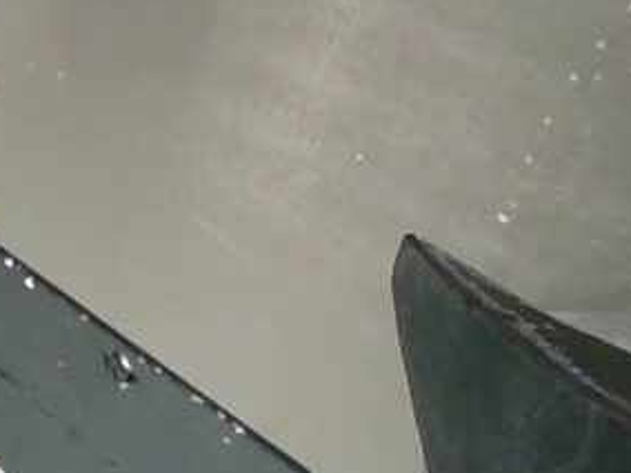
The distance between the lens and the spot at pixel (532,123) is 29.2 cm.
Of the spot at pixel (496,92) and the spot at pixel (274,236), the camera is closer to the spot at pixel (496,92).
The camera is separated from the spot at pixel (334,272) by 34.1 cm.
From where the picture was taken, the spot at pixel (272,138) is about 34.1 cm away.
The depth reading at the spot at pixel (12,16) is 39.6 cm.
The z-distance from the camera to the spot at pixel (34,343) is 43.4 cm.
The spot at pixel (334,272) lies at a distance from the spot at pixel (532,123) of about 9.4 cm.
